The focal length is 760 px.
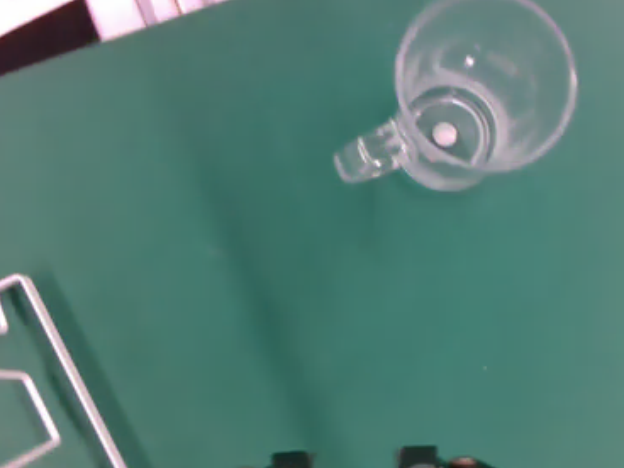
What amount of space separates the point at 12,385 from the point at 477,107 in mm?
349

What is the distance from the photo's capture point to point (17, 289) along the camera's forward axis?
50.0 centimetres

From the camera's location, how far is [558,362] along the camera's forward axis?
0.49 metres

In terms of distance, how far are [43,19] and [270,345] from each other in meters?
0.26

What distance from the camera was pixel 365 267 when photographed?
0.50 m

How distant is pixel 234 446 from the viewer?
490mm

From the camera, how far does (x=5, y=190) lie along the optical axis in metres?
0.51

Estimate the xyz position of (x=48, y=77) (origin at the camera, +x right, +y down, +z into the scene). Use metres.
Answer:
(-0.170, -0.101, 0.514)

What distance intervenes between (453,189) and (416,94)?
0.07m

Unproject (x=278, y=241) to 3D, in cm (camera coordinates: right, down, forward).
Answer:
(-2.2, 0.5, 50.3)

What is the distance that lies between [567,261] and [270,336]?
0.20 m

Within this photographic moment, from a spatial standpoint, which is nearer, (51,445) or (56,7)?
(51,445)

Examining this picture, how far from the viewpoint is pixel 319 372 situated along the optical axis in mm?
495

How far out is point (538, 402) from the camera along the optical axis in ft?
1.61

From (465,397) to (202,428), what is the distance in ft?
0.56

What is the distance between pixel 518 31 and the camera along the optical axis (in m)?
0.43

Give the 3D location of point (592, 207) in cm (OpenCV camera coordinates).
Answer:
(18.8, -1.8, 50.4)

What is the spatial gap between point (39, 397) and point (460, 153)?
0.31m

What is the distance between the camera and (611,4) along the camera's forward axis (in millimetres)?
518
